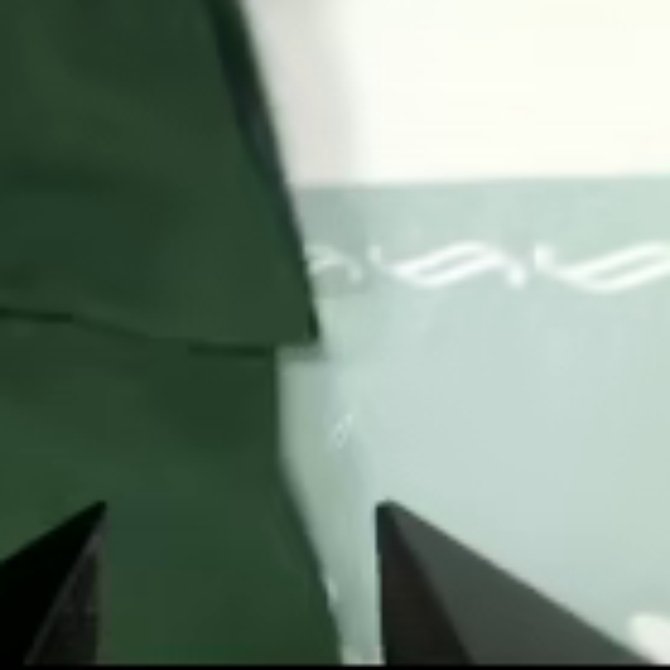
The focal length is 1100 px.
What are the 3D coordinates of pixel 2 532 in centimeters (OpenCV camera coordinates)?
(-11.1, 6.6, 36.1)

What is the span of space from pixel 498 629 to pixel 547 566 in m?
0.137

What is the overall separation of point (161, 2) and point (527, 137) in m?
0.085

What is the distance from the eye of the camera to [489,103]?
0.227 m

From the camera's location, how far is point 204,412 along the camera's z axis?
0.296 meters

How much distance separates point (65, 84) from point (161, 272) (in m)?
0.052

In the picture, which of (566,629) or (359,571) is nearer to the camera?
(566,629)

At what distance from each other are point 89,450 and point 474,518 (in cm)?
11.6

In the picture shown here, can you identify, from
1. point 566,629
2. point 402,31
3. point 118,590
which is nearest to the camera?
point 566,629

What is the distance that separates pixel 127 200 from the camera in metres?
0.273

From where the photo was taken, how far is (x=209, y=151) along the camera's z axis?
10.06 inches

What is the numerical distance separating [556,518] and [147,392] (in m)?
0.112

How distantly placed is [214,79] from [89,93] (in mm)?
35

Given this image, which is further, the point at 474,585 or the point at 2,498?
the point at 2,498

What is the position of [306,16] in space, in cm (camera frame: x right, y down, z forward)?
(-0.6, -6.7, 23.2)

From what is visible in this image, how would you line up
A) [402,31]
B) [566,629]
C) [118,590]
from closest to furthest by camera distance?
1. [566,629]
2. [402,31]
3. [118,590]

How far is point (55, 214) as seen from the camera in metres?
0.285

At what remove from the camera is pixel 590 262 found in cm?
23.5

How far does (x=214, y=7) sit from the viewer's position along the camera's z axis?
0.784 feet

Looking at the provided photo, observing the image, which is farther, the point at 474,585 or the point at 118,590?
the point at 118,590

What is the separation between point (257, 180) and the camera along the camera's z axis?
0.254 m

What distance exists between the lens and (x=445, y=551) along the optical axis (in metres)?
0.173

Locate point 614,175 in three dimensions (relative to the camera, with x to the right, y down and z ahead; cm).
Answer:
(5.5, -3.2, 22.4)
